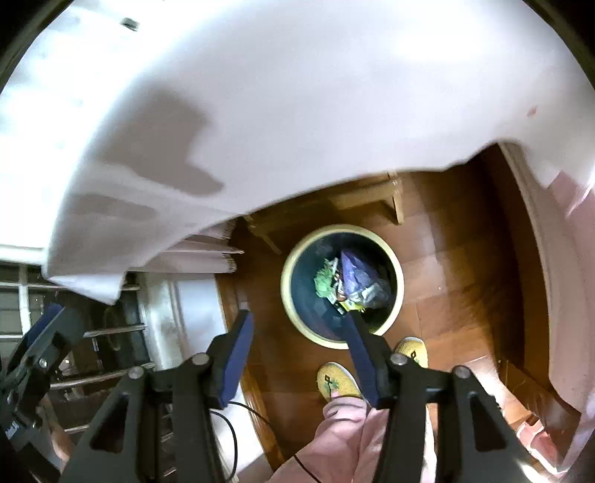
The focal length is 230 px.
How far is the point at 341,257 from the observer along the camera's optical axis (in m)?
0.564

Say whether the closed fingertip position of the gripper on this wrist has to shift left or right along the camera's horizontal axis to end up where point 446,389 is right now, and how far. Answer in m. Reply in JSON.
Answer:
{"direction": "right", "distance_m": 0.051}

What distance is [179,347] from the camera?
0.516m

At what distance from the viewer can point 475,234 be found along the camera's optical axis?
0.517 m

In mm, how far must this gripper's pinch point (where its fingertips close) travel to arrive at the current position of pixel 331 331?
406

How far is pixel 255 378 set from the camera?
76.3 cm

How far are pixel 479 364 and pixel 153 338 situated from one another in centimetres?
100.3

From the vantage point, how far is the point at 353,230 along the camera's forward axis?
1.418ft

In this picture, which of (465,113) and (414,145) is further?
(414,145)

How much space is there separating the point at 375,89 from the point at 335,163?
6.1 cm

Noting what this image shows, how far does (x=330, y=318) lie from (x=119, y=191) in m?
0.554

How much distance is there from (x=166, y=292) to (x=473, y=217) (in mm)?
894

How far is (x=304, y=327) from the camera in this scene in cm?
44.7

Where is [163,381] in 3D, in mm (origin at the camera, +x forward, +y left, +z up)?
(65, 51, -47)

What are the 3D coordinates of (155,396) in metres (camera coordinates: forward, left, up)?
(0.061, 0.055, -0.054)

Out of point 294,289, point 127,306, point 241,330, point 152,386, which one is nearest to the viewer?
point 152,386

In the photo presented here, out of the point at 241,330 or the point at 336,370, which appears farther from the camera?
the point at 336,370

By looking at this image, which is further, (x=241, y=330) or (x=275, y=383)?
(x=275, y=383)

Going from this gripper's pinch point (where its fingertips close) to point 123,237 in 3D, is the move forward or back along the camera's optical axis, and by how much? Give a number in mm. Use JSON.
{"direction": "forward", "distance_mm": 31}

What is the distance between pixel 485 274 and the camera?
500mm

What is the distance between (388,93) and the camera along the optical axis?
0.068m

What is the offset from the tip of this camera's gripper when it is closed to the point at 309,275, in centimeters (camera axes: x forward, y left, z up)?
(42.3, -2.4, -1.2)

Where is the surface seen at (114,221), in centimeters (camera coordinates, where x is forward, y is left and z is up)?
(12.5, 13.5, 2.5)

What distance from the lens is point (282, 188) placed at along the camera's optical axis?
152mm

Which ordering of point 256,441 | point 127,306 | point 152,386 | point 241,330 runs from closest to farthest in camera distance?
point 152,386 → point 241,330 → point 127,306 → point 256,441

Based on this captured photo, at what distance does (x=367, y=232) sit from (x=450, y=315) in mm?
395

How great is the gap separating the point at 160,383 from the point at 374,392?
0.077m
